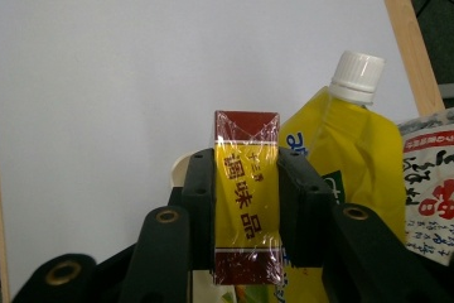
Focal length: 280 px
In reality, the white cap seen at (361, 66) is 18 mm wide.
